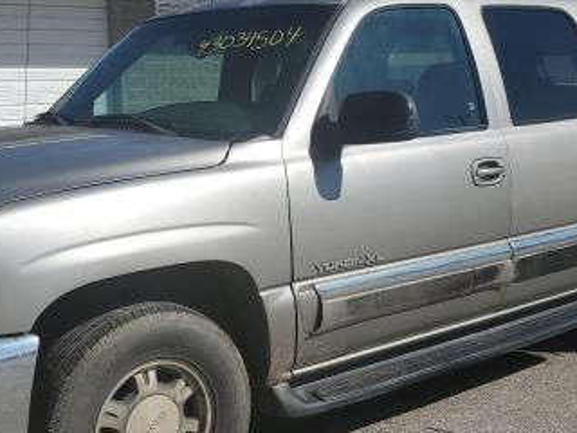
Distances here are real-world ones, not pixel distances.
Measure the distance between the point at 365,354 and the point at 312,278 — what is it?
50 centimetres

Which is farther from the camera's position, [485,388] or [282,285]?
[485,388]

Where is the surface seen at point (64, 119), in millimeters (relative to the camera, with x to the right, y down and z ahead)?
(-989, -424, 4362)

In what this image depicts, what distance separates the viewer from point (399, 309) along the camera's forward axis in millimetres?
4011

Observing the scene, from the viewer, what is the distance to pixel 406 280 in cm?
400

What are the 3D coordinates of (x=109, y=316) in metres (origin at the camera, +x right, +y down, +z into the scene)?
(-0.58, 0.32, 3.16)

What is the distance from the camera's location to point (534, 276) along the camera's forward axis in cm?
466

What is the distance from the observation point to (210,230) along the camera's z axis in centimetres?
335

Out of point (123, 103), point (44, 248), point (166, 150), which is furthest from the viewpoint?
point (123, 103)

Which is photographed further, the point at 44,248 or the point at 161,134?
the point at 161,134

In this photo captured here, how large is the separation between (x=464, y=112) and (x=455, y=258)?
2.16 feet

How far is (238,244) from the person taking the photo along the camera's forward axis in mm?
3433

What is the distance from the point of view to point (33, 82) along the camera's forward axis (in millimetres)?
13027

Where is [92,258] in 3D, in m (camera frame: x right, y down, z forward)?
(-0.60, 0.13, 3.04)

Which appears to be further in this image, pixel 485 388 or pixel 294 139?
pixel 485 388

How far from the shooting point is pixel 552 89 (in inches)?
191

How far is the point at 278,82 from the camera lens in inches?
153

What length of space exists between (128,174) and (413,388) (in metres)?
2.31

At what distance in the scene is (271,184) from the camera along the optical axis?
3.54 meters

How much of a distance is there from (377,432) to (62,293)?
192 cm

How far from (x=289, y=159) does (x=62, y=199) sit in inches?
36.3

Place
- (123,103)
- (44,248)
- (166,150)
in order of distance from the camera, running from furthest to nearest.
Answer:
(123,103) > (166,150) > (44,248)

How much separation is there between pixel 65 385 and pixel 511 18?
2.84 metres
